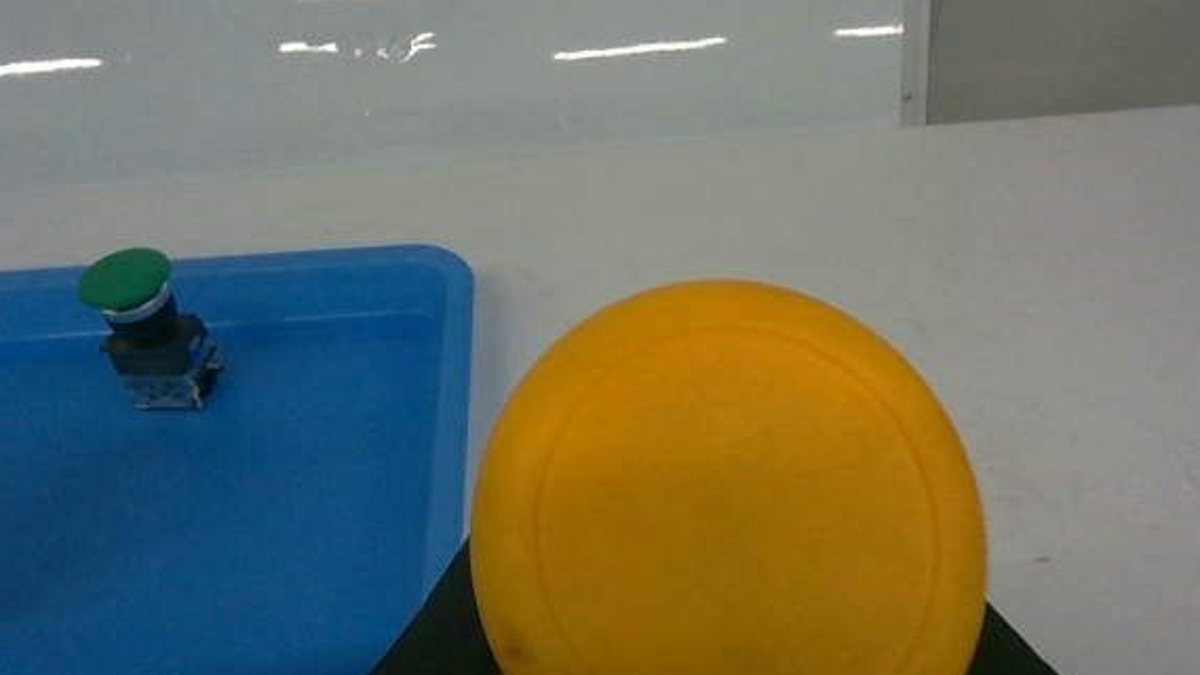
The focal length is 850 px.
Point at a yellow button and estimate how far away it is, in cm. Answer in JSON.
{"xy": [732, 509], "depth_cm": 6.5}
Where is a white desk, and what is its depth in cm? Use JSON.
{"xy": [1095, 294], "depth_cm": 47.2}
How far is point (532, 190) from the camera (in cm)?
55.7
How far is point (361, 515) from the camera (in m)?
0.362
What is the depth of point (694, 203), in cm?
54.4
